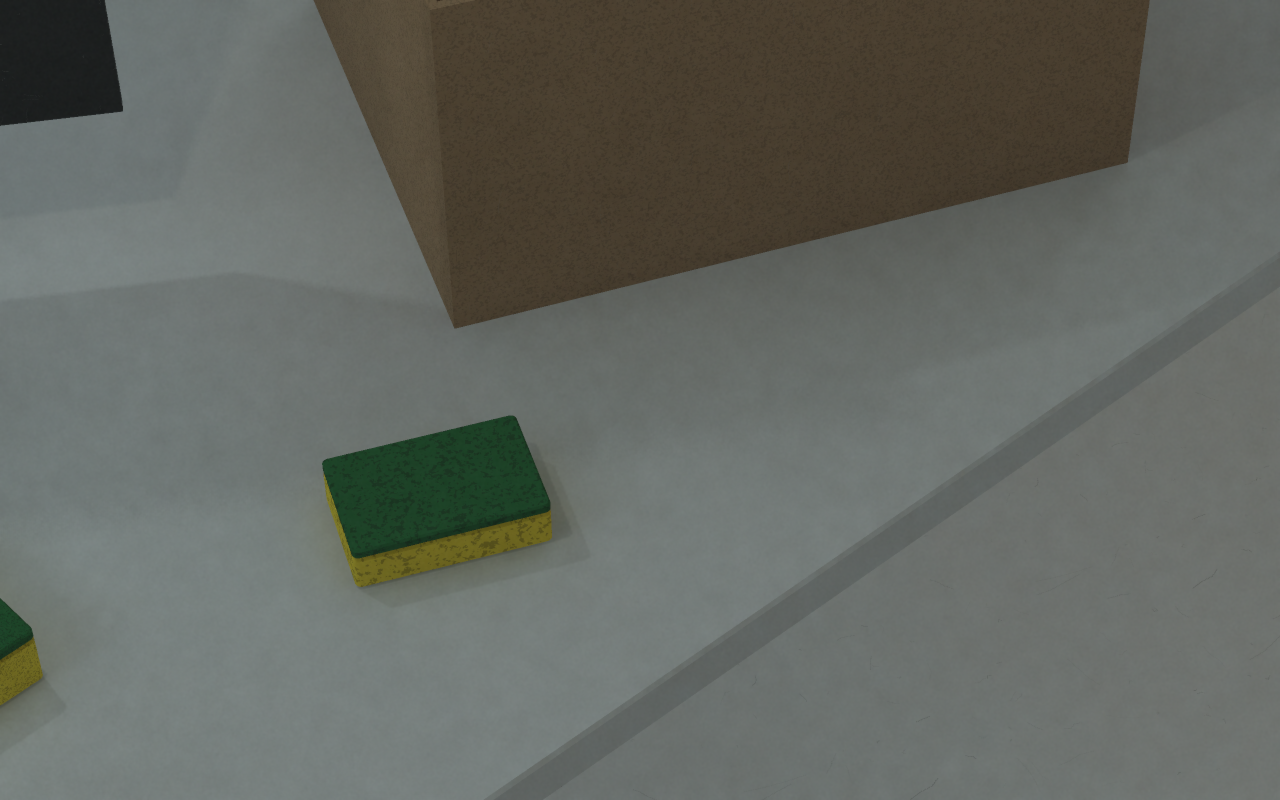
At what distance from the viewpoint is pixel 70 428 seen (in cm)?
162.0

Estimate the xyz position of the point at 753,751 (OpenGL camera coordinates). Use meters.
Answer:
(0.087, -0.271, -2.373)

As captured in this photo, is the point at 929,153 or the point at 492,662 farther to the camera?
the point at 929,153

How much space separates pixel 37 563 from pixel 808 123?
467mm

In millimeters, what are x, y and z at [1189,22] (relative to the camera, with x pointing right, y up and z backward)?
(329, 226, -1841)

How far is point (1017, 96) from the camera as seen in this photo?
1.688 m

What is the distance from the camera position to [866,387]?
163.4 cm

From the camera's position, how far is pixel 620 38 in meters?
1.563

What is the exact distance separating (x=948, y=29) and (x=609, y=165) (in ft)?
0.639

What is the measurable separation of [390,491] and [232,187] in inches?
11.12

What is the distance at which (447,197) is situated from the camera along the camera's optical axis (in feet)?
5.248

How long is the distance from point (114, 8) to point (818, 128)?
1.548ft

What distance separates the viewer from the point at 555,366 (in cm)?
164.7

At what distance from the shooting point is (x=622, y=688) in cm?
149.5

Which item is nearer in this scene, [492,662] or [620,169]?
[492,662]

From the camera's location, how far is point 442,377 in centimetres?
164.3

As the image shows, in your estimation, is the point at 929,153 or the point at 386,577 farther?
the point at 929,153

